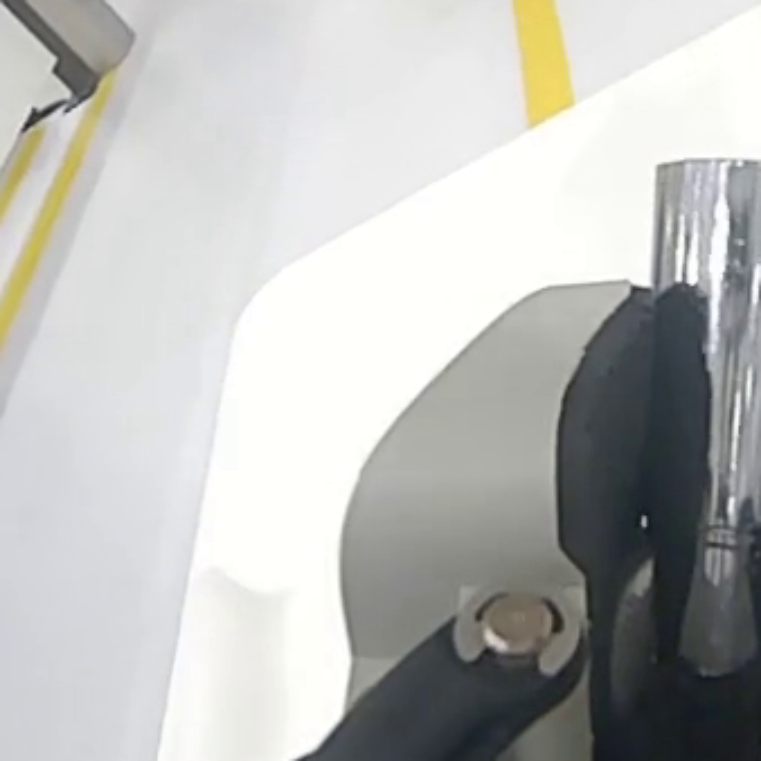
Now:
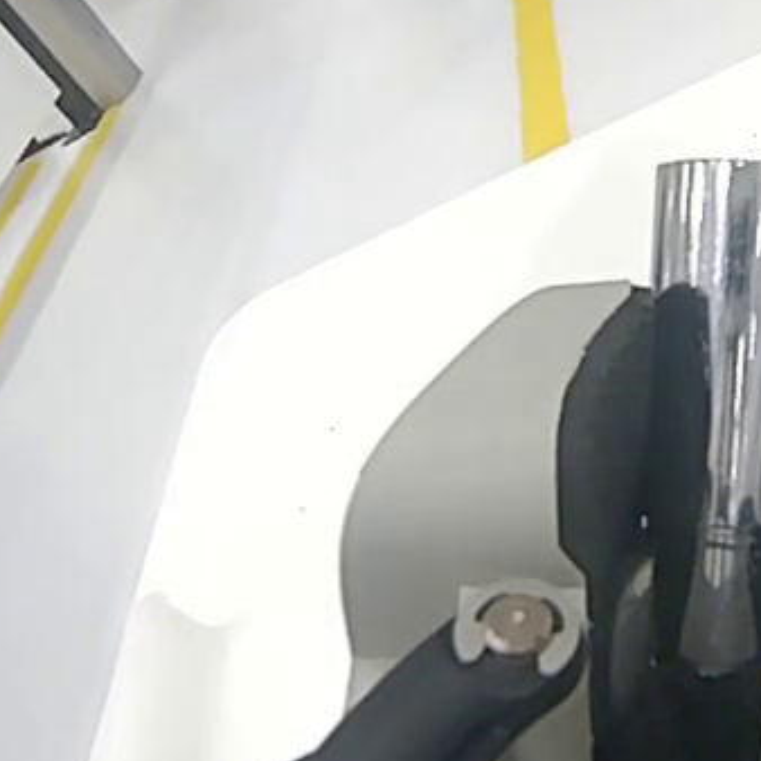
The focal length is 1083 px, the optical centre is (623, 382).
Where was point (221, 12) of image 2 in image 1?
out of view
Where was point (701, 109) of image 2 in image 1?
[702, 61]
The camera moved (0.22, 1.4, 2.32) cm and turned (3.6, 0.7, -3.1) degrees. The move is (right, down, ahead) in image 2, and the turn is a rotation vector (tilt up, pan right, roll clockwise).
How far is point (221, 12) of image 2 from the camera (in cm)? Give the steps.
In image 1: out of view, so can't triangulate
Depth ≈ 404.2 cm
